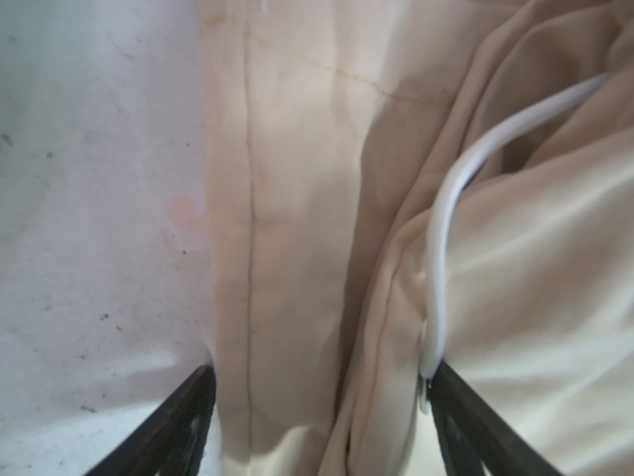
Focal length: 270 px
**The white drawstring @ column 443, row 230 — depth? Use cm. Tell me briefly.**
Roughly 7.3 centimeters.

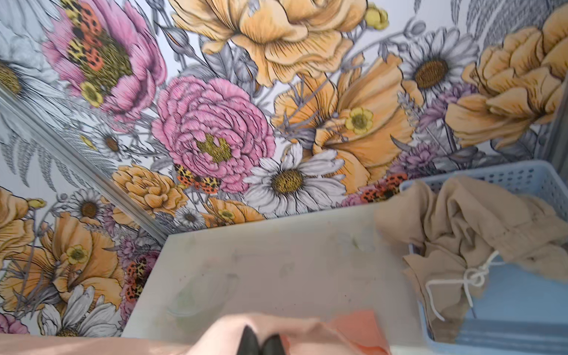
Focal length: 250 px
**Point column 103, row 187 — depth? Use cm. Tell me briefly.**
Roughly 83.3 centimeters.

